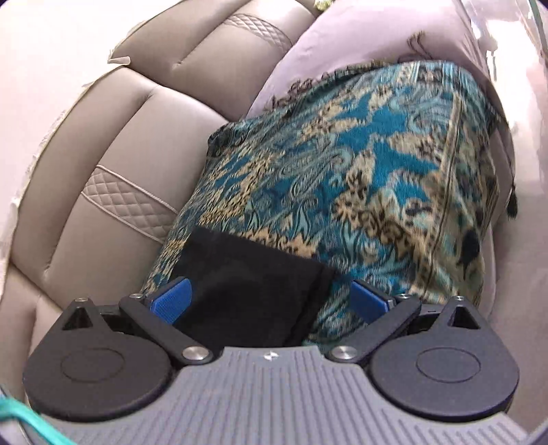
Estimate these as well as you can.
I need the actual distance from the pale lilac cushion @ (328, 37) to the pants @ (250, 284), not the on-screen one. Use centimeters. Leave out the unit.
52.7

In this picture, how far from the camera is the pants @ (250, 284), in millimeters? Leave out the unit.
196

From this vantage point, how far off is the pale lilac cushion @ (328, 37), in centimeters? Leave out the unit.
44.5

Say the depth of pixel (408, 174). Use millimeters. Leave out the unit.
163

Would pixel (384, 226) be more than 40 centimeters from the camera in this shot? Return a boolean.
false

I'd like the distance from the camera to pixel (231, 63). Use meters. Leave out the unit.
0.609

